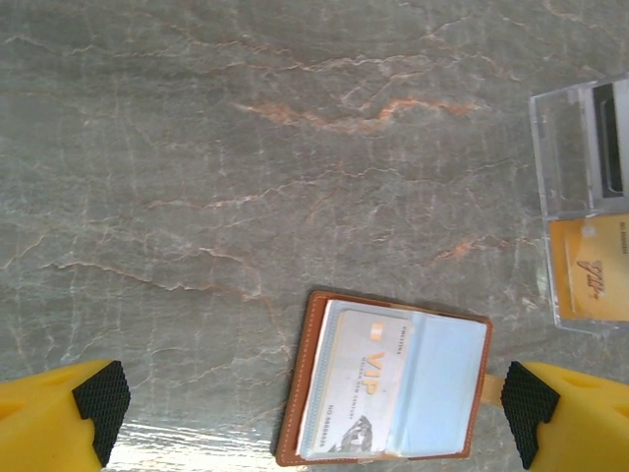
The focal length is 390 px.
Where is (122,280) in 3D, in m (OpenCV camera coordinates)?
(-0.091, 0.021, 0.187)

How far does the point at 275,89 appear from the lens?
21.6 cm

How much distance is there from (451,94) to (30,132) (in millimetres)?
251

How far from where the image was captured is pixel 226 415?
0.213m

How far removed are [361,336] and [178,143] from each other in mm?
152

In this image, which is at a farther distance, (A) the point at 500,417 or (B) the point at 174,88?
(A) the point at 500,417

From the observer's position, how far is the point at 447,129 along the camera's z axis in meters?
0.271

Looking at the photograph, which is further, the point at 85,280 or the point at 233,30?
the point at 233,30

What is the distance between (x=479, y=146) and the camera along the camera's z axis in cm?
28.4

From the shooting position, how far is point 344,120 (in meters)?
0.235

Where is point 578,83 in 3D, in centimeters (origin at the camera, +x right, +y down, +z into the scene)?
(23.3, -13.3, 33.1)

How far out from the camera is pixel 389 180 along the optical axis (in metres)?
0.252

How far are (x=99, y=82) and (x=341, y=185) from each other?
0.450 ft

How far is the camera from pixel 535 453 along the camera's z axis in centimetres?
8.2

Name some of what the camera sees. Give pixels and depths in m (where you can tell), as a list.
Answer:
- clear plastic sleeve [575,147]
- pale VIP credit card [369,380]: 0.241 m
- yellowish credit card [591,271]: 0.307 m

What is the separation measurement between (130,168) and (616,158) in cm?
33.8

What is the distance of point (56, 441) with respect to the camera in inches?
2.76

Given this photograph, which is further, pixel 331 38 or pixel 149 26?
pixel 331 38
